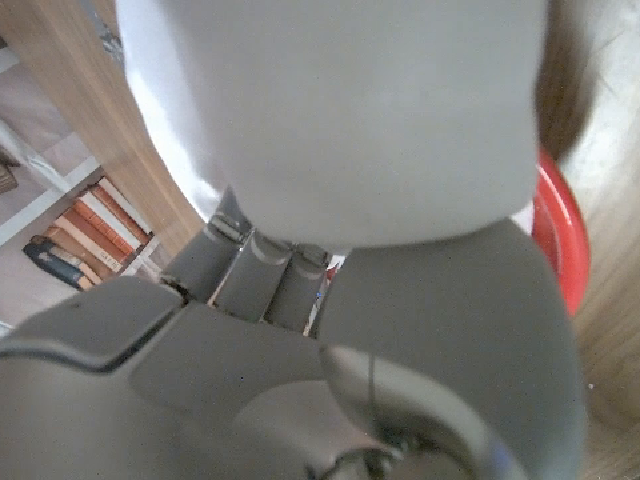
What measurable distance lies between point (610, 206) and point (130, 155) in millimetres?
479

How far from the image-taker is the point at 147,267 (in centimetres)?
57.9

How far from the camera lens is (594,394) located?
0.23m

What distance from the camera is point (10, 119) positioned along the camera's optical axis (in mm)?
397

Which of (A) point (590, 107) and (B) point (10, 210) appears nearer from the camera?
(A) point (590, 107)

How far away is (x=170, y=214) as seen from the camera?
1.528 ft

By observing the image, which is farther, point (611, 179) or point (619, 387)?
point (619, 387)

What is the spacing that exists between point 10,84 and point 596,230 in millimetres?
626

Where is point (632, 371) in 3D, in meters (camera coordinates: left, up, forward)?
(-0.203, -0.079, 0.197)

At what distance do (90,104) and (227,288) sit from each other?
1.341 ft

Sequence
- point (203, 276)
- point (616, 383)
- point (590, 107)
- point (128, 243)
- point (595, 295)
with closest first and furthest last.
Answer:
point (203, 276) → point (590, 107) → point (595, 295) → point (616, 383) → point (128, 243)

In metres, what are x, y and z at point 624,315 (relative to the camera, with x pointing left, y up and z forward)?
(-0.174, -0.040, 0.174)

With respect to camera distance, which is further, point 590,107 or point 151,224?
point 151,224

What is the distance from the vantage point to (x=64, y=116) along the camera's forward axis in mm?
435

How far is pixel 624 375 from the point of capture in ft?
0.66

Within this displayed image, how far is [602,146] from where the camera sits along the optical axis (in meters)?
0.13

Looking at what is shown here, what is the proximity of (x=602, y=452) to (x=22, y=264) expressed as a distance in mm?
730

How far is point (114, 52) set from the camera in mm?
271

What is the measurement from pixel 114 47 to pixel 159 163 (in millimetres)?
125

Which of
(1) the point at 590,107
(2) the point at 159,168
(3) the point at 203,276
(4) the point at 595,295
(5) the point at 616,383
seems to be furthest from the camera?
(2) the point at 159,168

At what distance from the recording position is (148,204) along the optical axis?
490mm

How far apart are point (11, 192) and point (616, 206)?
0.63m

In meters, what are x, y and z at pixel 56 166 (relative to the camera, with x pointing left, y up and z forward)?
(0.398, 0.103, 0.445)
